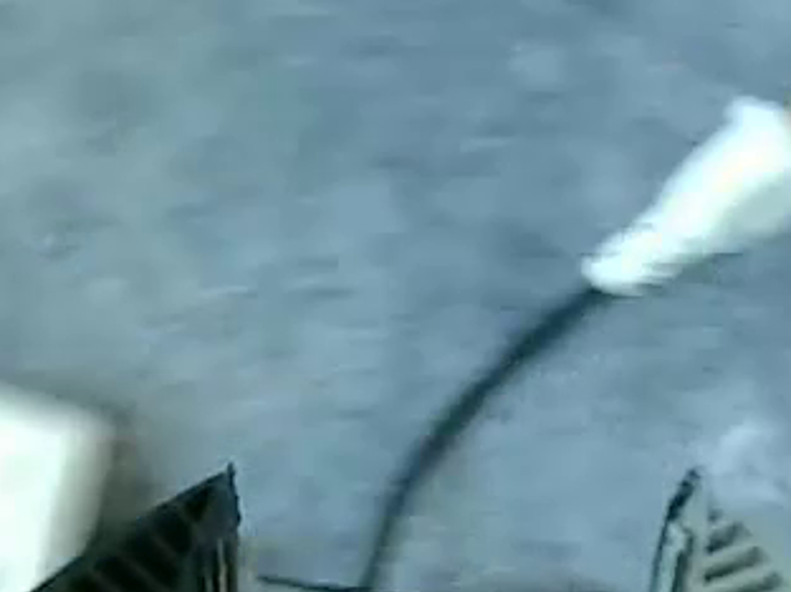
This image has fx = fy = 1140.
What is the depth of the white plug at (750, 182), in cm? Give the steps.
True size ≈ 2.1 cm
Opposite edges: (727, 123), (771, 234)
Size in the image = √((771 - 727)² + (234 - 123)²) = 119 px
Distance from the camera = focal length · true size / size in the image = 1140 · 2.1 / 119 = 20.1 cm
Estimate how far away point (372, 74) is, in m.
0.193
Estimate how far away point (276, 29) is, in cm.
19.0
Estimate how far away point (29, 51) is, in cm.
19.5
